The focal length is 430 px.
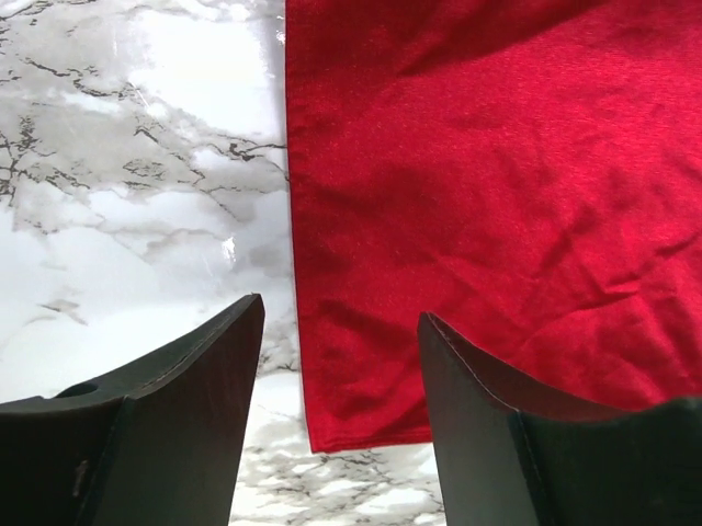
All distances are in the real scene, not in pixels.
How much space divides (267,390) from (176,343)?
10.8 cm

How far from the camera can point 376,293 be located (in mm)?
194

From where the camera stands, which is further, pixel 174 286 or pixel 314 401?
pixel 314 401

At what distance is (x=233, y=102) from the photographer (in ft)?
0.503

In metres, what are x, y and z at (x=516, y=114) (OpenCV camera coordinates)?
(0.063, -0.060, 0.166)

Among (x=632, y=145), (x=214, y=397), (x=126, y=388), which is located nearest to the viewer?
(x=126, y=388)

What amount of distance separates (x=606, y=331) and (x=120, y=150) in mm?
234

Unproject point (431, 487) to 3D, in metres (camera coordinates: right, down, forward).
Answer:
(0.046, 0.129, 0.251)

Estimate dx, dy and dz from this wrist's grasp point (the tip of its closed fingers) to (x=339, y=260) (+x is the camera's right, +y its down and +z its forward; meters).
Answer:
(0.000, -0.022, 0.036)

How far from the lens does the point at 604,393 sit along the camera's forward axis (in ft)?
0.767

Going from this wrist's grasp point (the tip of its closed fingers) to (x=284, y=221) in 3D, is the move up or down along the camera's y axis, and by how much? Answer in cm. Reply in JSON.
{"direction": "up", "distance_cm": 3.7}

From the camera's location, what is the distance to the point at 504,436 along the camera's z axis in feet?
0.204

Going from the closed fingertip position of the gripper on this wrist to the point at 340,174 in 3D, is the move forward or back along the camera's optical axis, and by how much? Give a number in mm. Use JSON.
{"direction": "forward", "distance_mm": 20}

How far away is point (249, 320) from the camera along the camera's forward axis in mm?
136

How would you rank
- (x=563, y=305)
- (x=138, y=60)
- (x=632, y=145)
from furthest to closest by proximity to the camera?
(x=563, y=305), (x=632, y=145), (x=138, y=60)

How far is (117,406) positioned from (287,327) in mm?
129

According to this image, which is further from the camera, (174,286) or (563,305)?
(563,305)

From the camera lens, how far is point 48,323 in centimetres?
18.2

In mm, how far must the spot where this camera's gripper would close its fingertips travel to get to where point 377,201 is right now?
55

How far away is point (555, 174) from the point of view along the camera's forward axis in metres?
0.178

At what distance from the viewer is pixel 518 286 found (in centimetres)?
19.9

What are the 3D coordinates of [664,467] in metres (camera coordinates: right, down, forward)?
(0.026, 0.017, 0.035)

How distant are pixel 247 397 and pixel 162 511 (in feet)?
0.183

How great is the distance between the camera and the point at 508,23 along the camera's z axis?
0.500 ft

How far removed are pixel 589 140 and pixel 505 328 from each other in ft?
0.298

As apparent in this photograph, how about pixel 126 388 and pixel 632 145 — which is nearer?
pixel 126 388

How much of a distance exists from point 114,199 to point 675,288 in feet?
0.842
